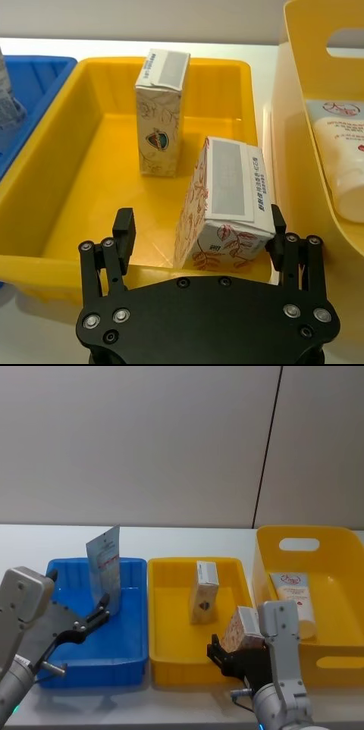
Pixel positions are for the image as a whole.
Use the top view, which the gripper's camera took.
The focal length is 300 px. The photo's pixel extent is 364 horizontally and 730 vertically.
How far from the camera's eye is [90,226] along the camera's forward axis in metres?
0.25

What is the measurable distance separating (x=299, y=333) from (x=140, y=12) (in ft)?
1.52

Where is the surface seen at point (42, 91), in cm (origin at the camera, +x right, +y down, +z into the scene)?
(-15.1, -9.7, 32.0)

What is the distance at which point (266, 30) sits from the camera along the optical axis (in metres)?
0.43

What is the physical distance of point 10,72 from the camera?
0.31 metres

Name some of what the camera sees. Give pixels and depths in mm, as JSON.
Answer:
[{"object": "white tube", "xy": [352, 155], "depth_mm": 242}, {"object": "blue emblem", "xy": [158, 139], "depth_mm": 241}]

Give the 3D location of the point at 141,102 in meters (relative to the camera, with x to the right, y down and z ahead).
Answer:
(-0.029, -0.057, 0.214)

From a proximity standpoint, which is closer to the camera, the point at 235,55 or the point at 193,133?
the point at 193,133

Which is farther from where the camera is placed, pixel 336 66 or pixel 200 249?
pixel 336 66

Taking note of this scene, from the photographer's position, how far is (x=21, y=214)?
0.21 meters

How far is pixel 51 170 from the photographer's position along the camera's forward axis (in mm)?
243

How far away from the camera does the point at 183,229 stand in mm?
196

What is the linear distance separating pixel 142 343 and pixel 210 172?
0.09 meters

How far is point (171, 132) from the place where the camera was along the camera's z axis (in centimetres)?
23.4

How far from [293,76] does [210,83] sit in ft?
0.39

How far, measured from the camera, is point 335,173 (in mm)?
243

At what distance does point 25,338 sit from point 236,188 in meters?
0.17

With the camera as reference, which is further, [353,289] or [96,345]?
[353,289]
